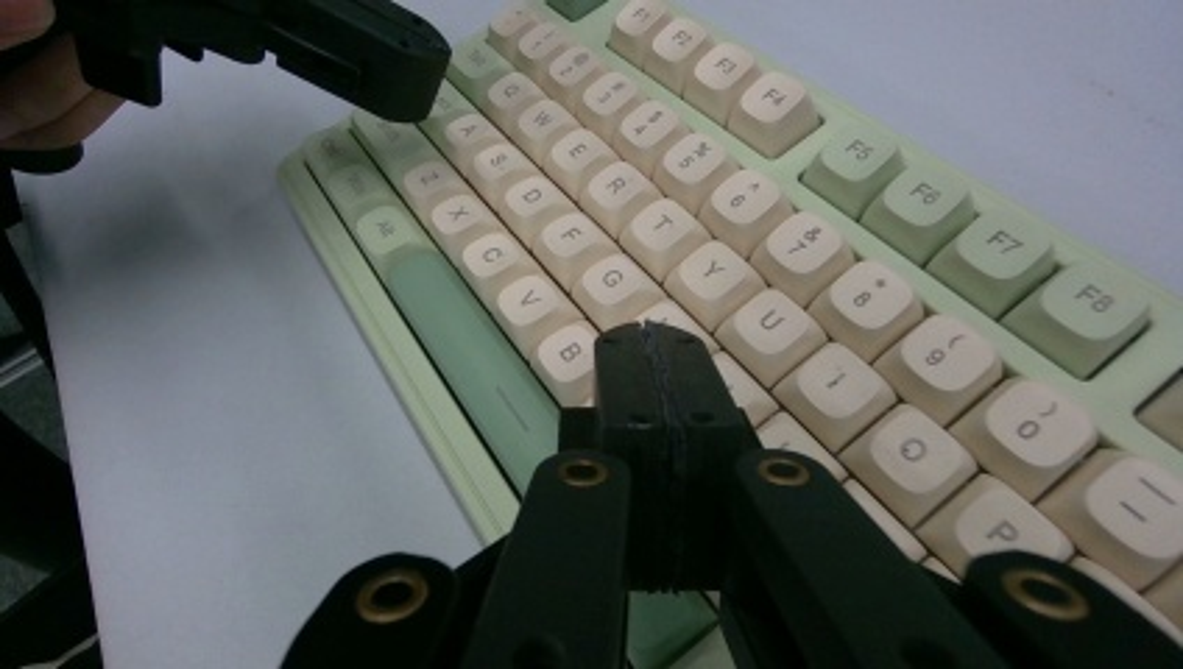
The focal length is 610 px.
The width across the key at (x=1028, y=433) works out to 0.019 m.
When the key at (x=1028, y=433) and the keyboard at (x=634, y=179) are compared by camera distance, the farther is the keyboard.
